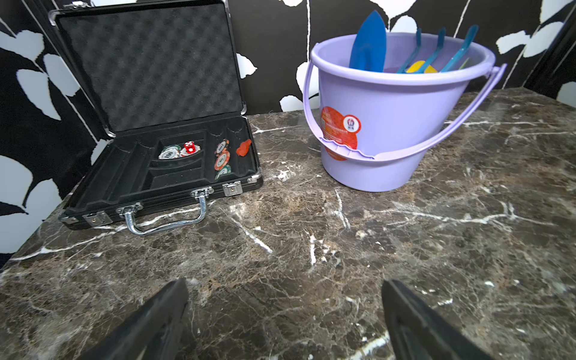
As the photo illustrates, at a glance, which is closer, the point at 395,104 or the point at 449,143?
the point at 395,104

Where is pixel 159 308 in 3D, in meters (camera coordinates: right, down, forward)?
(-0.047, 0.048, 0.076)

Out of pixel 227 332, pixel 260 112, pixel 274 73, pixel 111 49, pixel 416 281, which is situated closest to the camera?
pixel 227 332

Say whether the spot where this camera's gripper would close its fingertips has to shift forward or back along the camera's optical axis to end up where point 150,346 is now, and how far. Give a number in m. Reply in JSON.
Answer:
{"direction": "back", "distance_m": 0.022}

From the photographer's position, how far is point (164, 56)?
39.9cm

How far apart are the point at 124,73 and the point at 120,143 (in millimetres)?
132

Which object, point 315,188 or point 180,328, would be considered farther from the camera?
point 315,188

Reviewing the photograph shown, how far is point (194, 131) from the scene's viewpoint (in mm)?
444

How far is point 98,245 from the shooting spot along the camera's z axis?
0.934 ft

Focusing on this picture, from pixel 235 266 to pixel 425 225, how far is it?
10.25 inches

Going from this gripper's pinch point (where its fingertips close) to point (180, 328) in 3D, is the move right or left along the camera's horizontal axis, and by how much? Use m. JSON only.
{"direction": "left", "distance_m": 0.045}

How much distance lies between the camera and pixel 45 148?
0.383 metres

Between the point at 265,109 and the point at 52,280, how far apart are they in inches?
19.83

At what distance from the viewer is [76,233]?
30.3cm

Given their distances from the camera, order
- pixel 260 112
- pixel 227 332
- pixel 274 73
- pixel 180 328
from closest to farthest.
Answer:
1. pixel 180 328
2. pixel 227 332
3. pixel 274 73
4. pixel 260 112

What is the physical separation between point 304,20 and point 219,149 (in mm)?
339

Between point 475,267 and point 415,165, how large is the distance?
0.135m

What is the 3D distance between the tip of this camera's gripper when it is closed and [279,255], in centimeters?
17.1

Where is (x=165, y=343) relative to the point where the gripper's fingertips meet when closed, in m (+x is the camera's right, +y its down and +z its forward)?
(-0.047, 0.012, -0.015)

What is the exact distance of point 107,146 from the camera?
0.413m

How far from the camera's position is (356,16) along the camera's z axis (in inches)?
18.45

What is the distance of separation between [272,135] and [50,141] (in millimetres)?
437

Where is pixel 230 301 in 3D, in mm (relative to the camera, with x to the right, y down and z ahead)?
(-58, 132, 225)

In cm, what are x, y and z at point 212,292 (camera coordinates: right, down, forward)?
(-8.1, 12.7, 23.3)

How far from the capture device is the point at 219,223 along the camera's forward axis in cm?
30.1

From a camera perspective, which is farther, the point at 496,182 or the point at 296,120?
the point at 296,120

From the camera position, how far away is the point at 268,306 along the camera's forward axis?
219 mm
